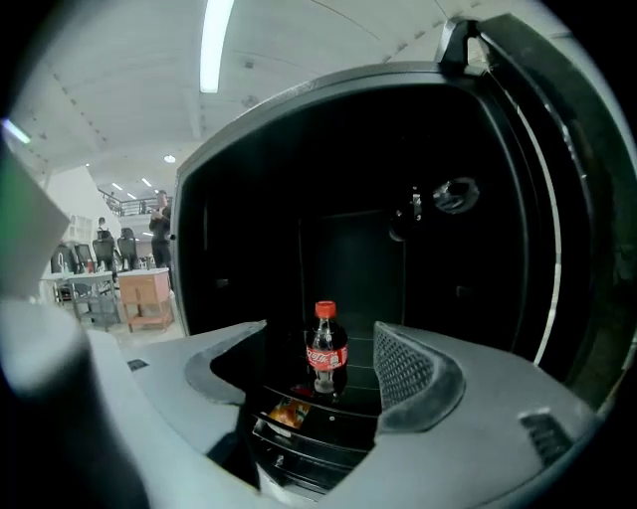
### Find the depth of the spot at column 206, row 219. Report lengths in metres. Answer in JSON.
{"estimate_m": 0.193}

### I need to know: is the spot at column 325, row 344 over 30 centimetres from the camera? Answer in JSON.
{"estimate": false}

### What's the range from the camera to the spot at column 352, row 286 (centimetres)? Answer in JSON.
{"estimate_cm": 38.5}

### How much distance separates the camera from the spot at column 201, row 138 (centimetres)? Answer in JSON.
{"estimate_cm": 165.5}

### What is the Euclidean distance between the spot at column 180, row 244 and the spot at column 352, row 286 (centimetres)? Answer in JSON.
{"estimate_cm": 37.1}

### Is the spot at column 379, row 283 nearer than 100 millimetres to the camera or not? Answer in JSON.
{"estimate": false}

